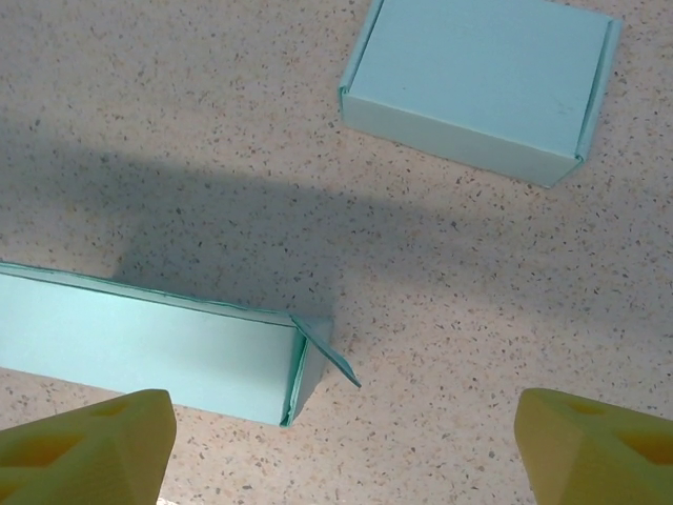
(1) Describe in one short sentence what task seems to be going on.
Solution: A gripper seems to be handling or folding small cardboard boxes on a speckled surface.
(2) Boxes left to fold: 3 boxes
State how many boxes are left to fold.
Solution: 3 boxes
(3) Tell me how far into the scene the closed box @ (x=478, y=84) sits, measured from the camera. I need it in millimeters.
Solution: 251 millimetres.
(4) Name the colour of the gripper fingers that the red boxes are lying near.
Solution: The boxes are pale blue-green, not red; the fingers are yellowish.
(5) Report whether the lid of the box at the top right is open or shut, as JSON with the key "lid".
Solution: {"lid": "shut"}
